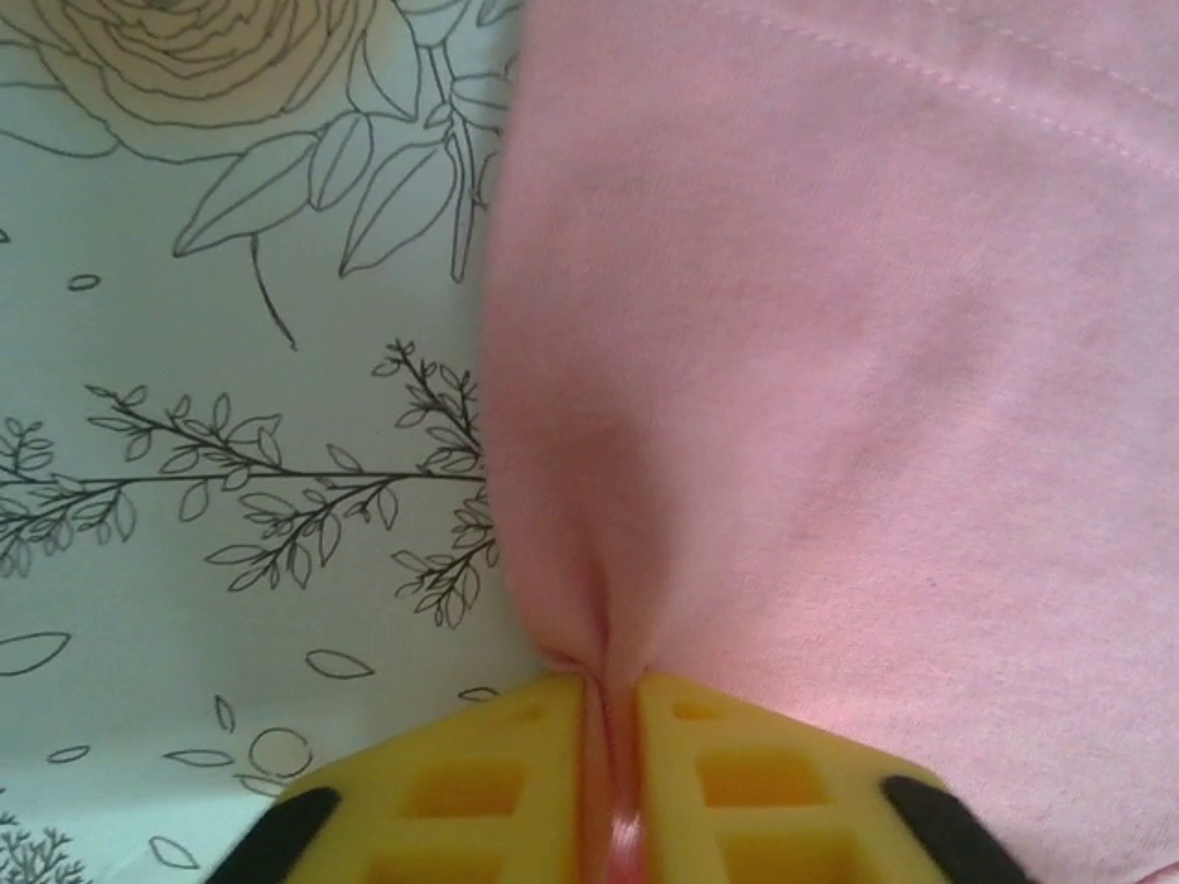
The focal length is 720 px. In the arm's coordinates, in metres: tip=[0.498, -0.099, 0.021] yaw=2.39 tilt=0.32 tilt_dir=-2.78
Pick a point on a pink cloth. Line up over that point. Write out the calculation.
Pink cloth: pixel (833, 330)
Spot straight below the gripper: (609, 705)
Offset right in the image ≈ 0.028 m
Offset up in the image ≈ 0.048 m
Image right, in the arm's axes = (cos(yaw), sin(yaw)) = (cos(2.39), sin(2.39)) = (-0.731, 0.683)
Image up, in the arm's axes = (-sin(yaw), cos(yaw)) = (-0.683, -0.731)
Move = offset right × image right + offset up × image up = 0.028 × (-0.731, 0.683) + 0.048 × (-0.683, -0.731) = (-0.053, -0.016) m
New position = tip + move = (0.498, -0.099) + (-0.053, -0.016) = (0.445, -0.115) m
Distance to move = √((-0.053)² + (-0.016)²) = 0.055 m
Lined up before moving (within 0.02 m)? 0.055 ≥ 0.02, so no
